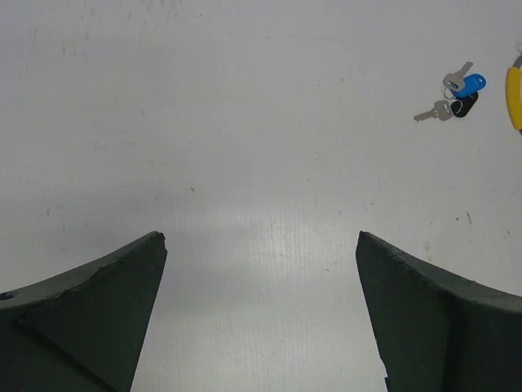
Operator: How far are the tips of the gripper jaws from the small silver key at (441, 110)? I need it in centimeters. Roughly is fine. Don't use digits.
Robot: Thirty-four centimetres.
Operator: would 11 centimetres of forward travel leave the gripper short of the black-tagged key at (461, 106)
Robot: Yes.
Operator: Should the hand be moved left or right to match up with the black-tagged key at (461, 106)?
Robot: Right.
